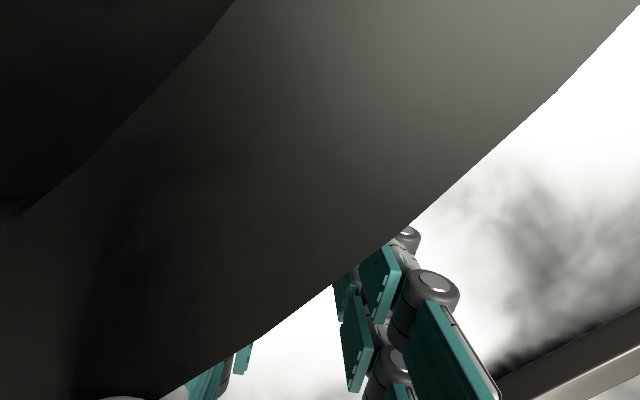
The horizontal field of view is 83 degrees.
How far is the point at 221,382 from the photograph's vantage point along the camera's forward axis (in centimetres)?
10.4

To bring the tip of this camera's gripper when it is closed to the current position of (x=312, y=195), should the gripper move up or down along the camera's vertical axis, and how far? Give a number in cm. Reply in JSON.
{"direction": "up", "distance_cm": 2.4}

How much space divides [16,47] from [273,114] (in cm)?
16.2

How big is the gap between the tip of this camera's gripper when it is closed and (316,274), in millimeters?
102

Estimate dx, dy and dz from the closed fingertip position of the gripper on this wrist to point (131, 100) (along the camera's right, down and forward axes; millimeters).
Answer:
(-73, -64, 0)

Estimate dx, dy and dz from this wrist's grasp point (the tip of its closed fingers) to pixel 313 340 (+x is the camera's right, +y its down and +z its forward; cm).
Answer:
(-0.1, 6.3, 7.6)

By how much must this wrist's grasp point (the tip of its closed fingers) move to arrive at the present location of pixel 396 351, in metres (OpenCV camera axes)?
(0.027, 0.023, -0.036)

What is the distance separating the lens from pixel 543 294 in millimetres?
216

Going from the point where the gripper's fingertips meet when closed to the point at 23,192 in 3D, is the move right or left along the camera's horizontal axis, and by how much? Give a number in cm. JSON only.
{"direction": "left", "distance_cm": 12.3}

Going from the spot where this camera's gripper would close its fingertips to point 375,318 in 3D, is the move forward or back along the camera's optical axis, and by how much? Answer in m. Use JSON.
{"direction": "back", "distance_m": 0.039}

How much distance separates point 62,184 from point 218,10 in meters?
0.120

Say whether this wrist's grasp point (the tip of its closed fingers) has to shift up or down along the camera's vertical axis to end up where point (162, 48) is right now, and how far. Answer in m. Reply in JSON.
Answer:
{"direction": "up", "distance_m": 0.083}

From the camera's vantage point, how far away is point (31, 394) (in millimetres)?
51

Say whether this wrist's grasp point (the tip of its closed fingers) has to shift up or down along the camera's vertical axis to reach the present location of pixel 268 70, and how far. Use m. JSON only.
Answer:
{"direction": "up", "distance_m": 0.037}

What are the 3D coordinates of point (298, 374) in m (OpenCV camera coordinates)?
(-0.014, 0.111, 0.232)

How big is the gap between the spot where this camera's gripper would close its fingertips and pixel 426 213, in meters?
0.079

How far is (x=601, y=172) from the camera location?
0.190 meters

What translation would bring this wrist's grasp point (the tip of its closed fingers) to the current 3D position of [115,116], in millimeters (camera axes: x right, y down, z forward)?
(-80, -57, 2)

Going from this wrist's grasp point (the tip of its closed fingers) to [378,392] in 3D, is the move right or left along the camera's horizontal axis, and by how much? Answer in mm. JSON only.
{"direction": "right", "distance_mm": 20}

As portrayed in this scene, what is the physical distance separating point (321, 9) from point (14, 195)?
0.178 meters
